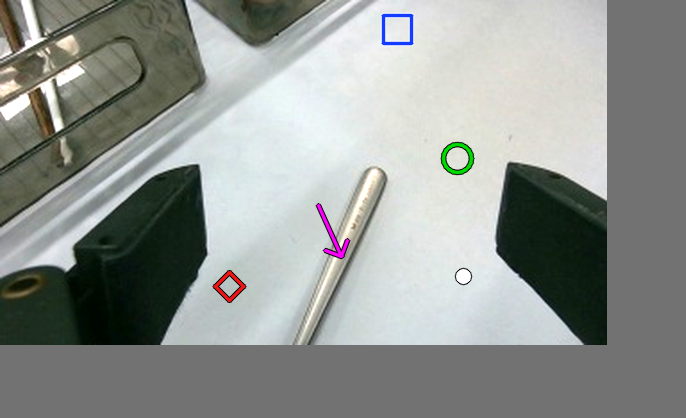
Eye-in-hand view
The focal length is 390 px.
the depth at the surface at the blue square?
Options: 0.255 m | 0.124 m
0.255 m
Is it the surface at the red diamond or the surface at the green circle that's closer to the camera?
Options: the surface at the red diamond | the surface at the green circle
the surface at the red diamond
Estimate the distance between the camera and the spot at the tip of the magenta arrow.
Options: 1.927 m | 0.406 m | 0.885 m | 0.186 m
0.186 m
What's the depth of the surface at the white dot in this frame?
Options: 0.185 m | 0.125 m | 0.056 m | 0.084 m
0.185 m
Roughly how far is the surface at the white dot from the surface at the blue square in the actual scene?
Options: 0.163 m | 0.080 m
0.163 m
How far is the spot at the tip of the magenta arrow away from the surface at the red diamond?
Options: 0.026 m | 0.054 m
0.054 m
